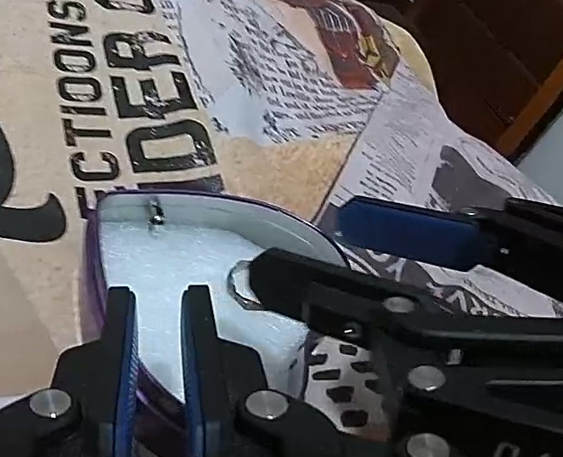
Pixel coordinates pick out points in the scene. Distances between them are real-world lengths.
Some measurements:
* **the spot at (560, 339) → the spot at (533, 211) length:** 8 centimeters.
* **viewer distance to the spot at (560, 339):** 10 centimeters.
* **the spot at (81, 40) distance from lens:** 25 centimeters.
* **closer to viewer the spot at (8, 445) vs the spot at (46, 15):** The spot at (8, 445).
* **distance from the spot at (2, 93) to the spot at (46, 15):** 6 centimeters.
